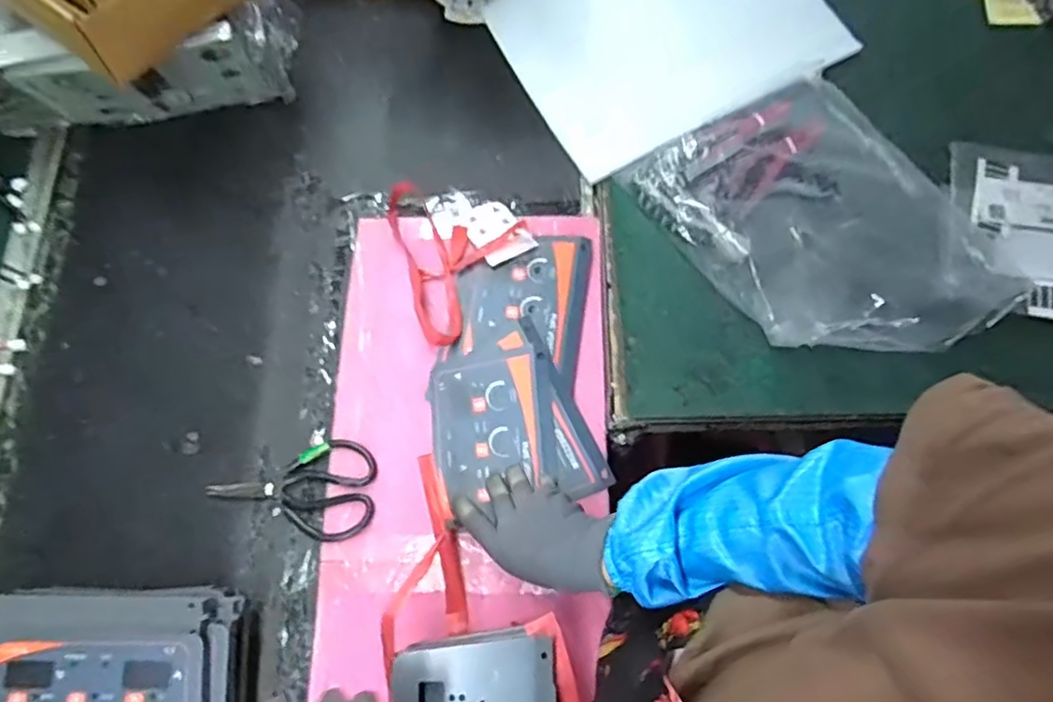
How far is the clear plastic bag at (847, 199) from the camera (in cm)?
71.1
